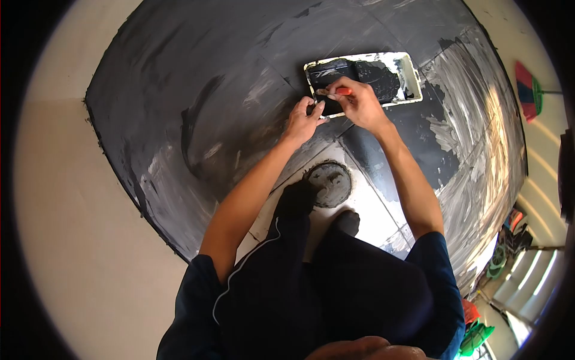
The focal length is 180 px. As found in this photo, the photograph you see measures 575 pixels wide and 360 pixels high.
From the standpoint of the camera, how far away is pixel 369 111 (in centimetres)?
30.3

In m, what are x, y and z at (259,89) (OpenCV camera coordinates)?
(-0.098, -0.247, 0.470)

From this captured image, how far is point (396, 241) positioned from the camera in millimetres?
578

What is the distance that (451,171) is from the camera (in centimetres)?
50.5

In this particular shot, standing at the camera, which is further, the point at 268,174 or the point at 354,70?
the point at 354,70

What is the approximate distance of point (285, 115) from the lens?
1.606 feet

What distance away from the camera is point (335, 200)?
535mm

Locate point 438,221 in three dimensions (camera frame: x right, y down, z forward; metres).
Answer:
(0.277, 0.086, 0.262)

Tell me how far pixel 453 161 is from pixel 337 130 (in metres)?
0.490

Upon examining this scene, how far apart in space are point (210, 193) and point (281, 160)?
32.3cm

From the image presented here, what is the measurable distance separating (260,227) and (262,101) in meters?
0.383

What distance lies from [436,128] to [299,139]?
491mm

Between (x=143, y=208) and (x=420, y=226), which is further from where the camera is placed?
(x=143, y=208)

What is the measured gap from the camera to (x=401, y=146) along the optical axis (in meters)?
0.301

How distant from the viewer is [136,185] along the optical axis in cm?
56.7

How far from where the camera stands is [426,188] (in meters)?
0.280

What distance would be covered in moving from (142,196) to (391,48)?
42.36 inches

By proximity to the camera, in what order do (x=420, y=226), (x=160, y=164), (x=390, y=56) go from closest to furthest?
(x=420, y=226) < (x=390, y=56) < (x=160, y=164)

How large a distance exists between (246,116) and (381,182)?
449mm

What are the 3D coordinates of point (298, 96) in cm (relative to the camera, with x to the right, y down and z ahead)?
(1.2, -22.3, 47.4)

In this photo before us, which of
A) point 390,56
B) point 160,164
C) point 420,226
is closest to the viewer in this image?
point 420,226

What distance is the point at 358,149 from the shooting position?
50.8cm

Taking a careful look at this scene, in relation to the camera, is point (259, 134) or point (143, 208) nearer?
point (259, 134)
